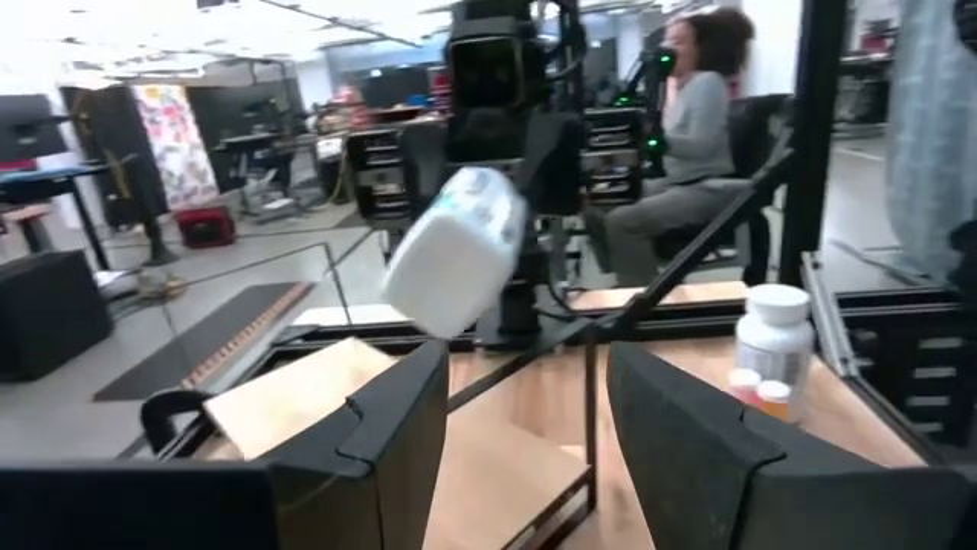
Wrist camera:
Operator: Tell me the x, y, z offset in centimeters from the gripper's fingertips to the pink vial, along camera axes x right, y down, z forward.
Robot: (22.9, 7.7, 35.6)
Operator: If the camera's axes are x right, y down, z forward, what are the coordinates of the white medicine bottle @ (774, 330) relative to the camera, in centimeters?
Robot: (26.5, 4.9, 45.9)
